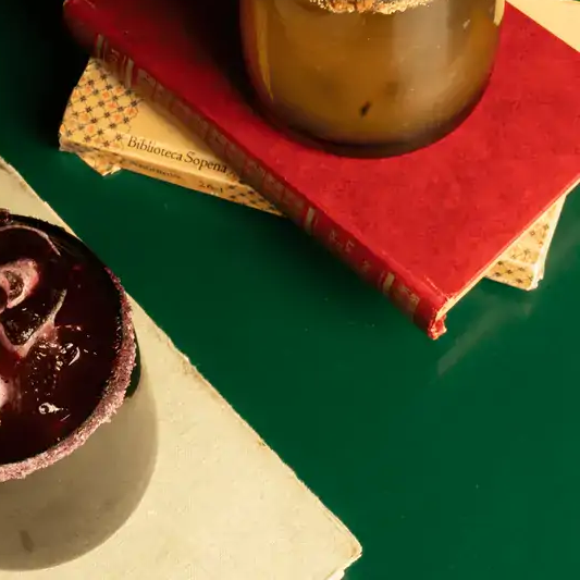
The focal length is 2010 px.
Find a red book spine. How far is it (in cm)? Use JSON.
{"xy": [259, 174], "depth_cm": 72.0}
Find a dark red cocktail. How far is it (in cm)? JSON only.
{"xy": [1, 390], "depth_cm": 55.6}
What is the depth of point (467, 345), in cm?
72.3
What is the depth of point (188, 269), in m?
0.738
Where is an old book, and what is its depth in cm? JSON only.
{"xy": [199, 169], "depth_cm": 74.0}
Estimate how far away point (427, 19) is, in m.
0.636
